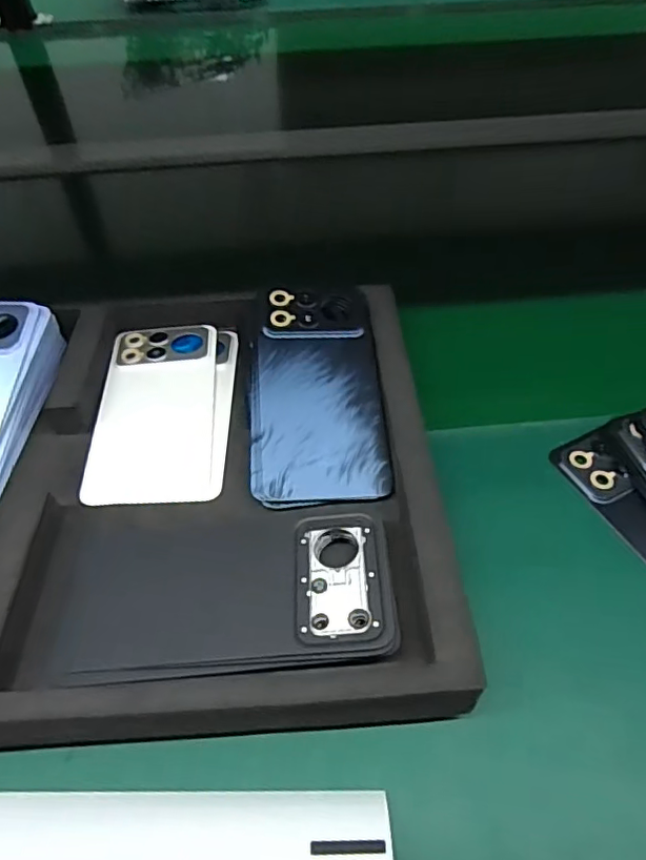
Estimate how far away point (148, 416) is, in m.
0.39
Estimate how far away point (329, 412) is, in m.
0.36
